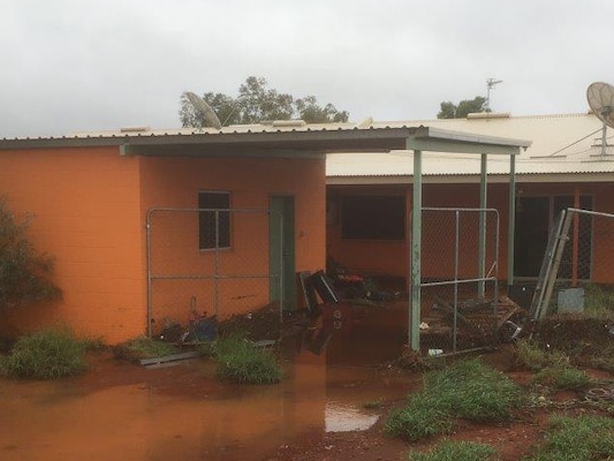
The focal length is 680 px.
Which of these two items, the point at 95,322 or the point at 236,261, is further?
the point at 236,261

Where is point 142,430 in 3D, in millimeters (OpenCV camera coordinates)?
(-1417, 1729, 6121)

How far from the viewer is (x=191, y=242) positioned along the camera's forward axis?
9.96 meters

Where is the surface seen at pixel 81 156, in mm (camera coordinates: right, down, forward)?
(-2928, -972, 9176)

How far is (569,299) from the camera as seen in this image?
9.64 meters

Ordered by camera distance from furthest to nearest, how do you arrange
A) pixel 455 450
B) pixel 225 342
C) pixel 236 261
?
pixel 236 261
pixel 225 342
pixel 455 450

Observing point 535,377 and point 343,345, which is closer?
point 535,377

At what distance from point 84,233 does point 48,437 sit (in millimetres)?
3726

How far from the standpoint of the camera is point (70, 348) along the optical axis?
8183 millimetres

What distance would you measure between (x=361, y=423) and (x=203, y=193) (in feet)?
16.9

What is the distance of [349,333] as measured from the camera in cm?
1035

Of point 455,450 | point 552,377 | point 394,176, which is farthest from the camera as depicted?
point 394,176

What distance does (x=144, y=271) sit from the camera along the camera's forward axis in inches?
354

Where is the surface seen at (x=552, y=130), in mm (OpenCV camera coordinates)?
(5970, -2426, 16204)

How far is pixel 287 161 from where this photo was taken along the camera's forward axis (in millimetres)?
11706

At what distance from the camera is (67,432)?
6065 millimetres

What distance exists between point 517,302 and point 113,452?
6889mm

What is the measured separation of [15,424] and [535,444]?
4446 millimetres

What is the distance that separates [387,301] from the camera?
13.3m

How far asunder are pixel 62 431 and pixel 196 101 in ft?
21.4

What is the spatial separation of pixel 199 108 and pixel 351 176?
4085 mm

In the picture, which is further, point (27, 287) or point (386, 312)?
point (386, 312)

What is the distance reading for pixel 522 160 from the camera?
47.1 feet
